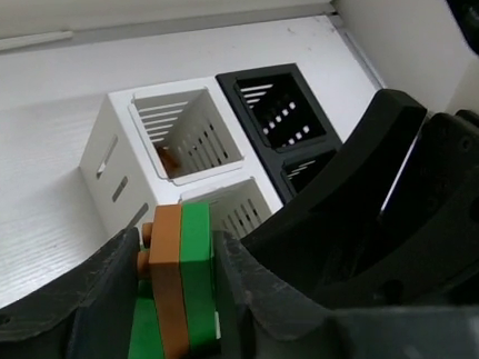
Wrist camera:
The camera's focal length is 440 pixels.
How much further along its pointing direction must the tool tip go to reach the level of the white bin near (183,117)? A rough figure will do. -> 0.24 metres
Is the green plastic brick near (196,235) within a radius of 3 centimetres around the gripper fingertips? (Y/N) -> Y
